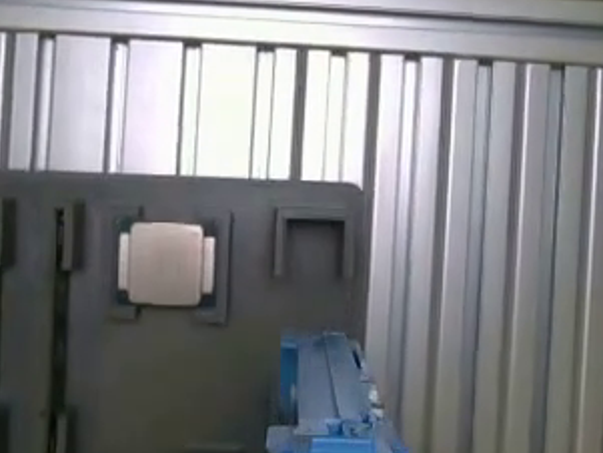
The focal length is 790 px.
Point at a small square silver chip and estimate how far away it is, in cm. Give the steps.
Position in the image: (167, 265)
Edge pixels: (116, 262), (216, 267)
Size in the image = √((216 − 116)² + (267 − 262)²) = 100 px
Physical size ≈ 5.1 cm
Distance = focal length × physical size ÷ size in the image = 790 × 5.1 ÷ 100 = 40.3 cm
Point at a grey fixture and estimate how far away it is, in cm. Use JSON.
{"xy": [161, 371], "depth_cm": 41.3}
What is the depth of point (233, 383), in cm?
41.4
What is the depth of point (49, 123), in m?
0.423
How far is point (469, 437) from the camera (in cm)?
42.6
